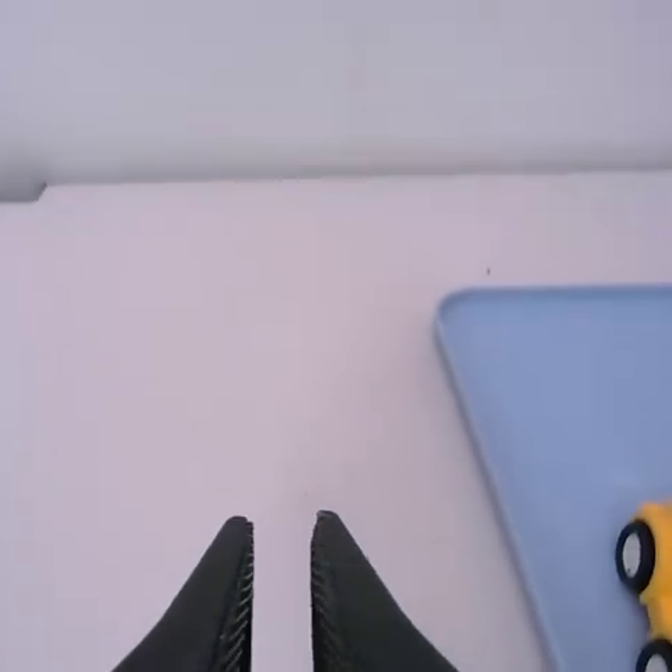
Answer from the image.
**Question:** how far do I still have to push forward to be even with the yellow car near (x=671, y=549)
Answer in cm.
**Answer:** 8.5 centimeters.

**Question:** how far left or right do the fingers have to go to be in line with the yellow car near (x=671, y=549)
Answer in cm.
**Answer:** 15.1 centimeters to the right.

